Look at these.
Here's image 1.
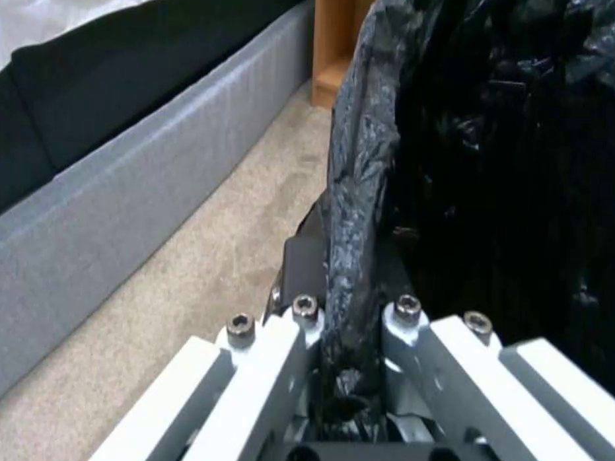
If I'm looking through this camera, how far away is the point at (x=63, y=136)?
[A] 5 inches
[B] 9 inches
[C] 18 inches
C

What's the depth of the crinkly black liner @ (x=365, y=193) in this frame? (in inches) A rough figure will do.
4 inches

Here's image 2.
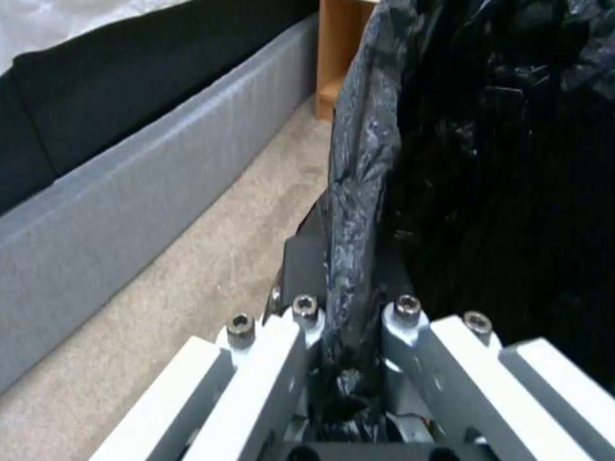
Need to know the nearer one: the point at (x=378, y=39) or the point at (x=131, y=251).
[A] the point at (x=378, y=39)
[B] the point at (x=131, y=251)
A

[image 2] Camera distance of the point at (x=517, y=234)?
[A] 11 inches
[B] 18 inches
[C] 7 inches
C

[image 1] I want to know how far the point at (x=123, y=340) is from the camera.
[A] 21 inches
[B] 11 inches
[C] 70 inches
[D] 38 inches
A

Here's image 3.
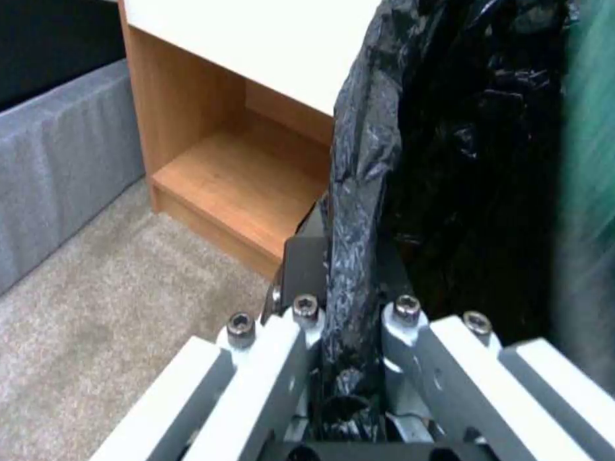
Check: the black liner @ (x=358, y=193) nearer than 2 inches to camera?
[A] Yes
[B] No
B

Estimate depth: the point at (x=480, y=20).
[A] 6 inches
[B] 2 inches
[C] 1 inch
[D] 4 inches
A

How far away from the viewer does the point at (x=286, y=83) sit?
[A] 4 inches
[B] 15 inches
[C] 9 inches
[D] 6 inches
B

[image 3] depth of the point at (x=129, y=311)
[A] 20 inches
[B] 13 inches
A

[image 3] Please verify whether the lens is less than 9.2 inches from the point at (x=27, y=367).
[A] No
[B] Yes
A

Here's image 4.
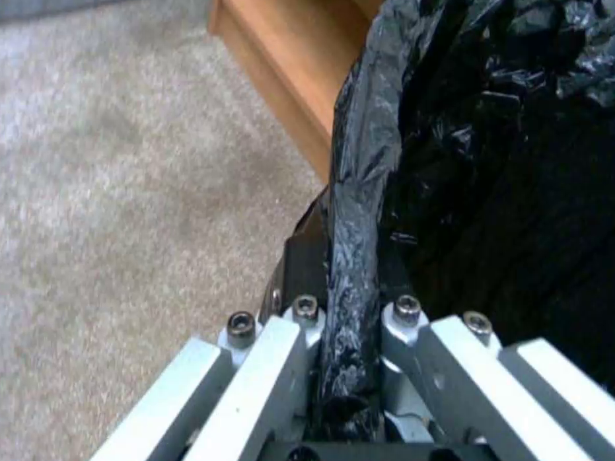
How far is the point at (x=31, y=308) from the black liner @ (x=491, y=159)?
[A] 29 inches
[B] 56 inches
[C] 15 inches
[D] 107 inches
C

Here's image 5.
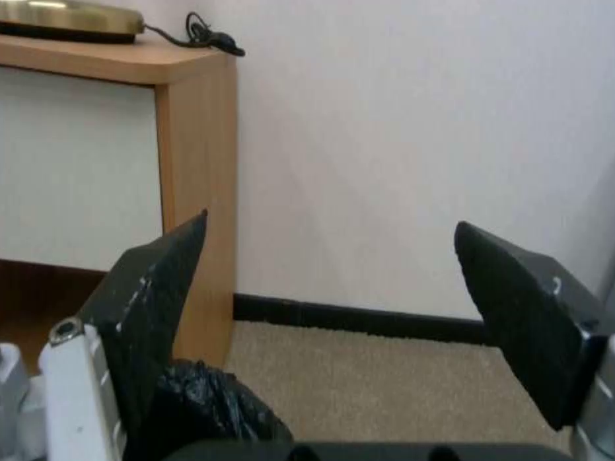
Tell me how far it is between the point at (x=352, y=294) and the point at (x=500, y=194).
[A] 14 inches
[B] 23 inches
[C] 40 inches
A

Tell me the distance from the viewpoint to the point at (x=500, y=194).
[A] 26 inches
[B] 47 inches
A

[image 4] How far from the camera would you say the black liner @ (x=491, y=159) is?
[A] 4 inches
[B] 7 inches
B

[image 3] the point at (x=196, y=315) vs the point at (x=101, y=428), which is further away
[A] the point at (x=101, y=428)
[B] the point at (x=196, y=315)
B

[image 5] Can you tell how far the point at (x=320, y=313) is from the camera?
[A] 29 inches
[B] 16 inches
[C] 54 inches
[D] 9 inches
A

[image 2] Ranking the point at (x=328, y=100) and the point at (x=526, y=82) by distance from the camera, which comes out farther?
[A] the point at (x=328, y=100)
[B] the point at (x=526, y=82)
A

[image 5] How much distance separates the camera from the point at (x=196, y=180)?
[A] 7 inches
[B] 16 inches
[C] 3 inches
B

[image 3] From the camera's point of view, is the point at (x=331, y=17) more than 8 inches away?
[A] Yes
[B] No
A

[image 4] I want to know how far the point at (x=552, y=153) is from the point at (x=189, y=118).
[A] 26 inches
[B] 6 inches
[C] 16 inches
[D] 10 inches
C

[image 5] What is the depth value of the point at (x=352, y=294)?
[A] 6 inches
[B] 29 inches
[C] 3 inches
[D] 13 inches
B

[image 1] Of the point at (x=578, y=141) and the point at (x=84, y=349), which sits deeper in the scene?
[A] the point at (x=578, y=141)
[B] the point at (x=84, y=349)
B

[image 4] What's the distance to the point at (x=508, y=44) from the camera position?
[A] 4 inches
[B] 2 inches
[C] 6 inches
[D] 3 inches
C

